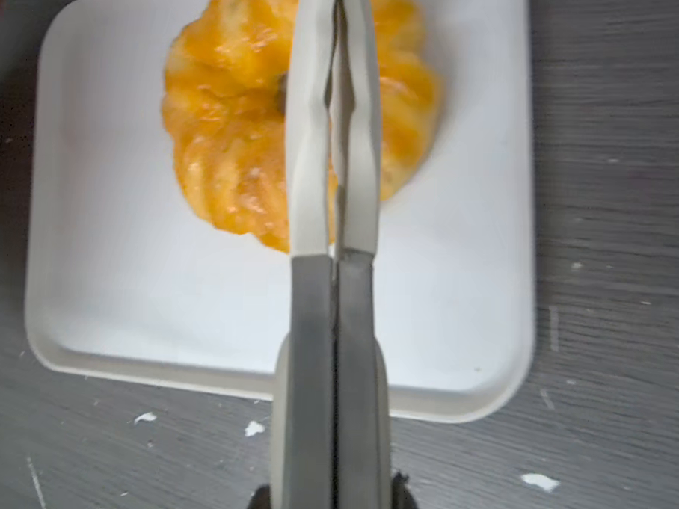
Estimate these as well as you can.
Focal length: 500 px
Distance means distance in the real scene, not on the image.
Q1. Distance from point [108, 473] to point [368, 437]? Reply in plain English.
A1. The distance from point [368, 437] to point [108, 473] is 0.280 m.

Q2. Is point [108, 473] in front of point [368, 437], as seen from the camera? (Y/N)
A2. N

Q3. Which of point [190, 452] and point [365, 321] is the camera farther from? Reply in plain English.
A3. Of point [190, 452] and point [365, 321], the more remote from the camera is point [190, 452].

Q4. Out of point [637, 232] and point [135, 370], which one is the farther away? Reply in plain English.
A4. Comparing how far point [637, 232] and point [135, 370] are from the camera, the farther is point [135, 370].

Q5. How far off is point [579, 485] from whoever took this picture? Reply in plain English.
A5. The distance from the camera to point [579, 485] comes out to 0.200 m.

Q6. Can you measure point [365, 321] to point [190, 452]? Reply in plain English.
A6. Straight-line distance, point [365, 321] to point [190, 452]: 0.229 m.

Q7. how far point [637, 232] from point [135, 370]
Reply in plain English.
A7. The 3D distance between point [637, 232] and point [135, 370] comes to 0.265 m.

